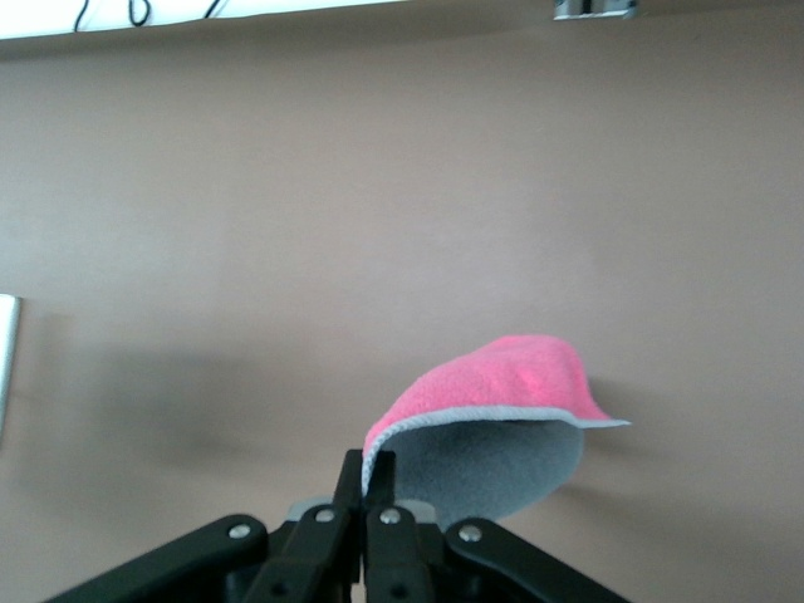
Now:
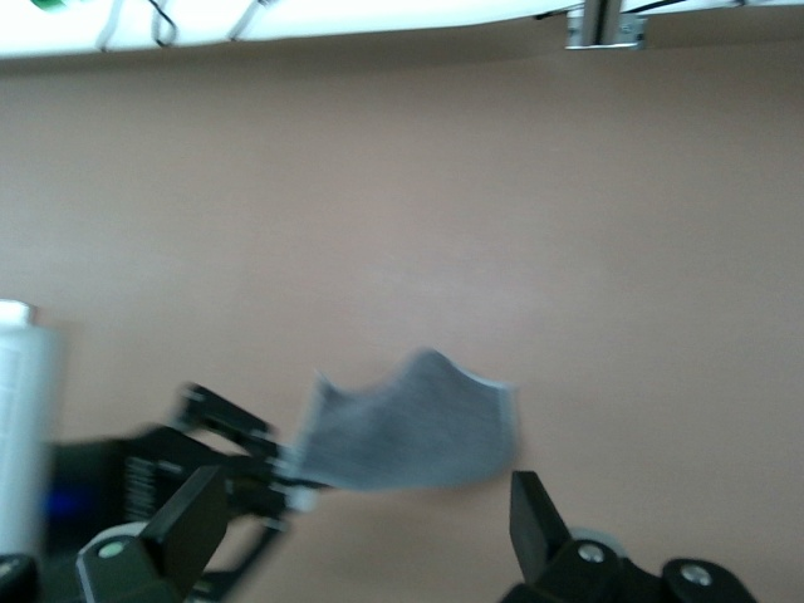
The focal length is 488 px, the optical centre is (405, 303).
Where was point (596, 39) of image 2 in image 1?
[585, 7]
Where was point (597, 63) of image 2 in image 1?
[586, 34]
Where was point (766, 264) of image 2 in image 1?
[764, 250]
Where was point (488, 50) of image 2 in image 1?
[471, 23]
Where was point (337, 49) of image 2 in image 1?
[315, 26]
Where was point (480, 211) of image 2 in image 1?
[464, 196]
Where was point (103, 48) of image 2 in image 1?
[76, 28]
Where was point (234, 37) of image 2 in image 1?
[209, 14]
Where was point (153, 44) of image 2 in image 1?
[128, 24]
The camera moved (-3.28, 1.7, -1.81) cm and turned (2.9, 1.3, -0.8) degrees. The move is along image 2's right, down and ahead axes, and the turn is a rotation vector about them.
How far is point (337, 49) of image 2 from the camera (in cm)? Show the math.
Same point in image 1: (315, 26)
Lens distortion: small
Without the rotation = (315, 26) rotated by (-2.9, -1.3, 0.8) degrees = (310, 55)
Disparity in x = 310 − 337 = -27 px
Pixels from centre = 310 − 405 = -95 px
Depth = (focal length × move right − pixels from centre × move ahead) / disparity = (488 × (-3.28) − (-95) × (-1.81)) / (-27) = (-1600.64 − 171.95) / (-27) = -1772.59 / (-27) = 65.7 cm
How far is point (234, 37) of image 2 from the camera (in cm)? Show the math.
Same point in image 1: (209, 14)
Lens distortion: small
Without the rotation = (209, 14) rotated by (-2.9, -1.3, 0.8) degrees = (206, 41)
Disparity in x = 206 − 234 = -28 px
Pixels from centre = 206 − 405 = -199 px
Depth = (focal length × move right − pixels from centre × move ahead) / disparity = (488 × (-3.28) − (-199) × (-1.81)) / (-28) = (-1600.64 − 360.19) / (-28) = -1960.83 / (-28) = 70.0 cm
